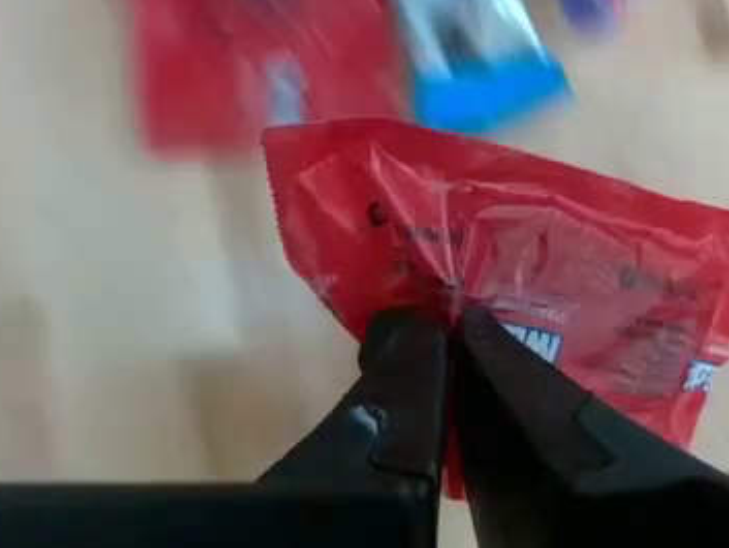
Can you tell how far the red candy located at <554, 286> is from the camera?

11.4 centimeters

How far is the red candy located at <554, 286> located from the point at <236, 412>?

7.8 centimeters

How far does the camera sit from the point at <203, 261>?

15.6 centimeters

